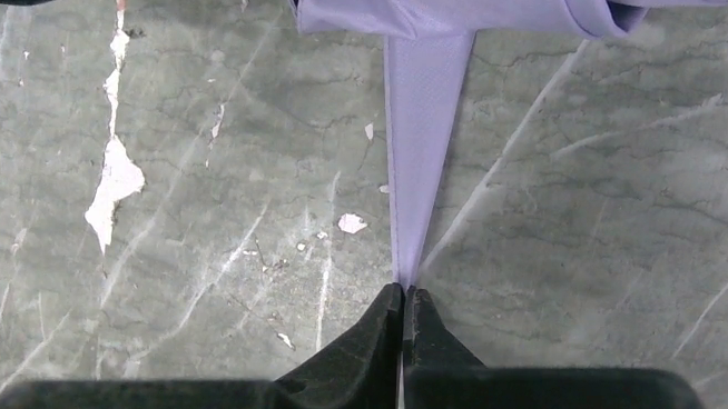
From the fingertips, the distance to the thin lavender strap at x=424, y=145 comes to 1.9in.
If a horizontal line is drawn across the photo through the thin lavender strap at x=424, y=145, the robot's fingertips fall below it.
